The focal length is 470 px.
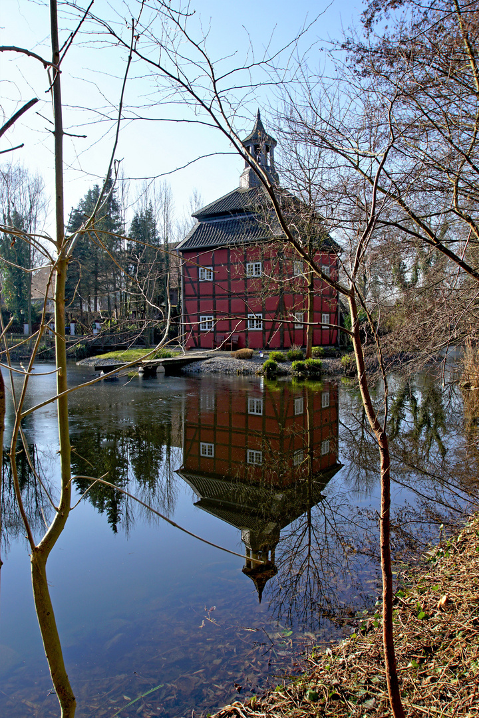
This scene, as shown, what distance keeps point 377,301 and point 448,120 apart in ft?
7.74

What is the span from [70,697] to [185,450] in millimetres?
6165

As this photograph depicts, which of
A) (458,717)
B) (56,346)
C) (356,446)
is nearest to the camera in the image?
(56,346)

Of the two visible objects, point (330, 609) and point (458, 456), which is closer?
point (330, 609)

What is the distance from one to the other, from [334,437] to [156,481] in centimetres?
335

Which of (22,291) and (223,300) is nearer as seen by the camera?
(223,300)

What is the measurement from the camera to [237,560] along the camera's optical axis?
13.1 ft

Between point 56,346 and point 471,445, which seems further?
point 471,445

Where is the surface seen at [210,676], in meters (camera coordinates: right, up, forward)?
(-0.16, -1.76, 2.60)

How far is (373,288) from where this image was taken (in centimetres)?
249

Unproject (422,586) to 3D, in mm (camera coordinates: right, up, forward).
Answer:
(1169, -1453, 2992)

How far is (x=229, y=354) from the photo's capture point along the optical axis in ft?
65.4

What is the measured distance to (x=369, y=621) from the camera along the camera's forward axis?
2.88m

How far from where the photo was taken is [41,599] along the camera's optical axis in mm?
1142

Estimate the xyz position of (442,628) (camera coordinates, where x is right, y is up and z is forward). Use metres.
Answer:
(1.04, -1.38, 2.40)

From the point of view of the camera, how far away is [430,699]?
1952mm

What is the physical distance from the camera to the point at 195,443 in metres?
7.71

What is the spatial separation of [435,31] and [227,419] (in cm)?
694

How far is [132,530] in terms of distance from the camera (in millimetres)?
4633

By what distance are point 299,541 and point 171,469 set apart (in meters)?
2.62

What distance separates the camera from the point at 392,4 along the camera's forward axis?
379cm

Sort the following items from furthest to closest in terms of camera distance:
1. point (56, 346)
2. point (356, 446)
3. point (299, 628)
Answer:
point (356, 446) > point (299, 628) > point (56, 346)

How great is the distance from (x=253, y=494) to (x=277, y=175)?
11.6 feet
